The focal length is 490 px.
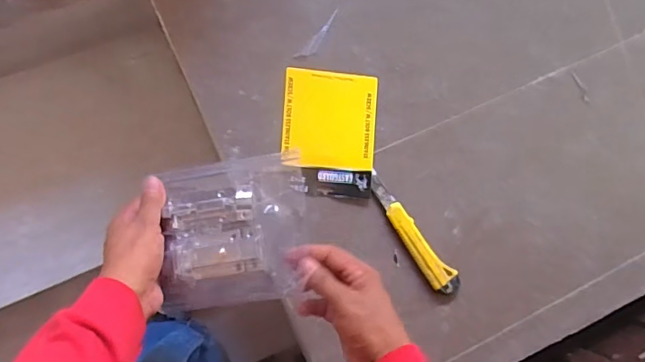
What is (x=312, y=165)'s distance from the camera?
25.28 inches

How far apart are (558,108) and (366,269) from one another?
1.575ft

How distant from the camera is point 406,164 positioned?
684mm

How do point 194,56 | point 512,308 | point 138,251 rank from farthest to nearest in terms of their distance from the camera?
point 512,308 → point 194,56 → point 138,251

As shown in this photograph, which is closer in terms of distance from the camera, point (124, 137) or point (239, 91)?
point (239, 91)

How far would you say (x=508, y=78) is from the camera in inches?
29.27

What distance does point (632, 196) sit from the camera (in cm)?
77.3

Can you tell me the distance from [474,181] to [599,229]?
0.732ft

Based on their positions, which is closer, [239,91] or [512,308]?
[239,91]

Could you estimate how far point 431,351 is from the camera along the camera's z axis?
67.7cm

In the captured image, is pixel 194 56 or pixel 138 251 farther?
pixel 194 56

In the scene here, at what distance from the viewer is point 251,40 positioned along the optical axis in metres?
0.653

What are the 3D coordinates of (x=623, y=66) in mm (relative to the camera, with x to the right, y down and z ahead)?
(489, -186, 799)

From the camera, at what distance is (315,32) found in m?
0.665

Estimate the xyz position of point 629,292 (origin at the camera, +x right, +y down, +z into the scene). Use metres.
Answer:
(0.472, 0.171, 0.757)

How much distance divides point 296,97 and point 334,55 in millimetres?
79

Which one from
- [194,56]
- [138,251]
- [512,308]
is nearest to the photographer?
[138,251]

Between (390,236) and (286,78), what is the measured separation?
0.829 feet

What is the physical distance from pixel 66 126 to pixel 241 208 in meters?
0.426

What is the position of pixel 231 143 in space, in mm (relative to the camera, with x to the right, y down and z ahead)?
(-116, -47, 631)

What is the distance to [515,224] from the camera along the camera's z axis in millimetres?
713

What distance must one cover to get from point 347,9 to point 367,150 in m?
0.197

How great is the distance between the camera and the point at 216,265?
473 mm
